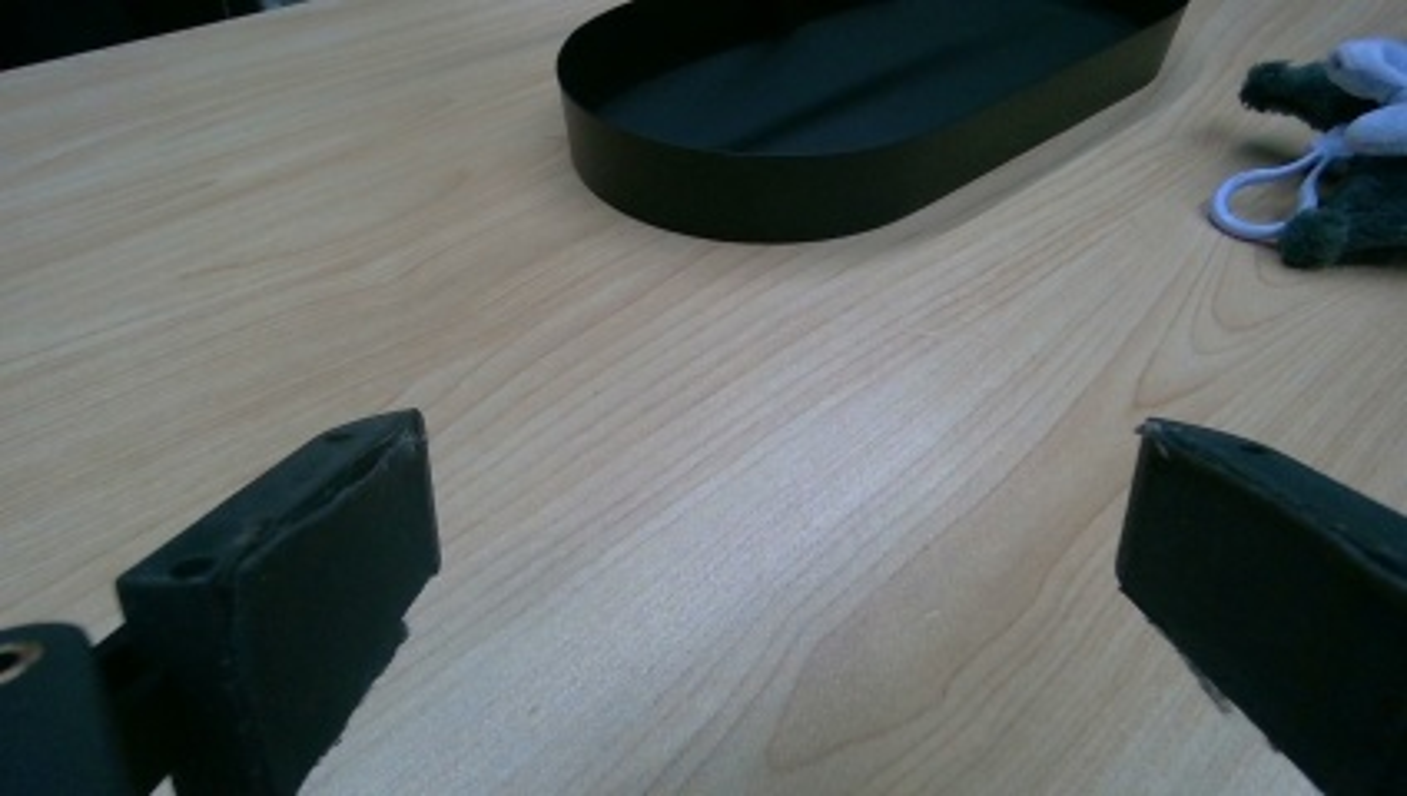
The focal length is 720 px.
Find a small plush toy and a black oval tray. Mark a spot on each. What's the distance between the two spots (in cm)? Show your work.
Small plush toy: pixel (1342, 91), depth ≈ 23.4 cm
Black oval tray: pixel (778, 121), depth ≈ 28.3 cm
Gap in the image plane ≈ 18.0 cm
Depth gap = 28.3 - 23.4 = 4.9 cm
Total distance = √(gap in the image plane² + depth gap²) = √(18.0² + 4.9²) = 18.7 cm
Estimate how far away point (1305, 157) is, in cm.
23.7
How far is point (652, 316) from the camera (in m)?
0.210
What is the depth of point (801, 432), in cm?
17.8
